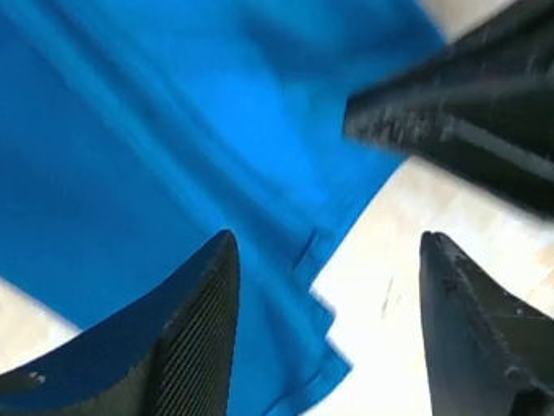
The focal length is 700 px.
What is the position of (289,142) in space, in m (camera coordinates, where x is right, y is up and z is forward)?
(0.005, 0.025, 0.262)

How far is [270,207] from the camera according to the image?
0.870ft

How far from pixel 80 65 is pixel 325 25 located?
0.091 meters

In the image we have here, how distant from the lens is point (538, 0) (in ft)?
0.642

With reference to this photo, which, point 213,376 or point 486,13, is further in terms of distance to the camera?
point 486,13

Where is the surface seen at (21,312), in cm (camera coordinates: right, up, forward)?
(-8.0, -3.3, 23.2)

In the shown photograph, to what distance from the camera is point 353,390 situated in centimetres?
32.1

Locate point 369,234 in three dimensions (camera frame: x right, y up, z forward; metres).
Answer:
(0.040, -0.011, 0.298)

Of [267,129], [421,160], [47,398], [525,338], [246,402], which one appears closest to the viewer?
[47,398]

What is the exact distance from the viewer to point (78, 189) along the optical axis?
0.742 feet

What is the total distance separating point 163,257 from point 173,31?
7.7 cm

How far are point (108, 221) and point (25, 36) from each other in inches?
2.53

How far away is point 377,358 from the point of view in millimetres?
323

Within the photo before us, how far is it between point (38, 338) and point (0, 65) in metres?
0.090

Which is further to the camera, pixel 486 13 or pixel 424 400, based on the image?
pixel 424 400

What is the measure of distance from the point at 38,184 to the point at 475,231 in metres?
0.204

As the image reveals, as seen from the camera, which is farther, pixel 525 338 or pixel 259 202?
pixel 259 202

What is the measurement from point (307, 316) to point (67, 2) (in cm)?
15.0

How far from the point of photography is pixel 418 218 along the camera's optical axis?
31.0 centimetres

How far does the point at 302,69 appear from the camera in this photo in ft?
0.836

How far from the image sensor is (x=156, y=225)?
0.243 m

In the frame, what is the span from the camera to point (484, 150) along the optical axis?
221 millimetres

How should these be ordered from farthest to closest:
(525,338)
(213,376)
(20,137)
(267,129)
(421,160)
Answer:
(267,129) > (421,160) > (20,137) > (213,376) > (525,338)
